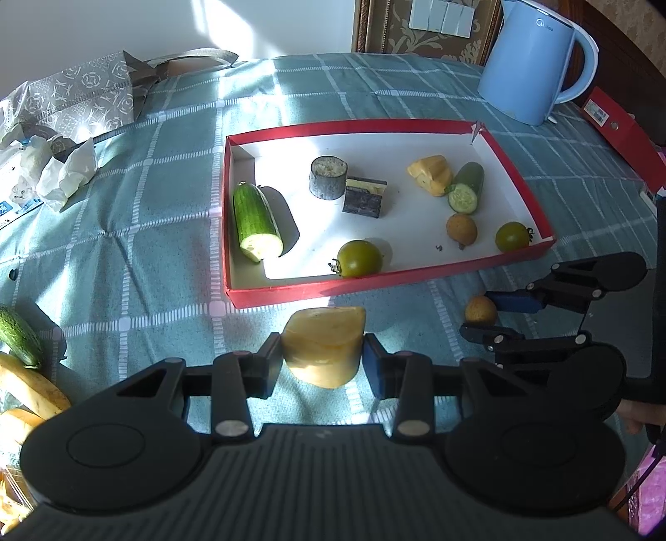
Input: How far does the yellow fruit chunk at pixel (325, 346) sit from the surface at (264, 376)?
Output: 4.2 cm.
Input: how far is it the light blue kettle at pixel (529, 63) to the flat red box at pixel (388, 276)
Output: 48.2 cm.
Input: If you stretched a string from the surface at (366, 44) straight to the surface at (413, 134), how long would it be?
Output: 38.5 cm.
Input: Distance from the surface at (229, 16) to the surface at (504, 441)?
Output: 78.1 cm.
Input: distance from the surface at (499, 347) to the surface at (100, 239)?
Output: 37.1 cm.
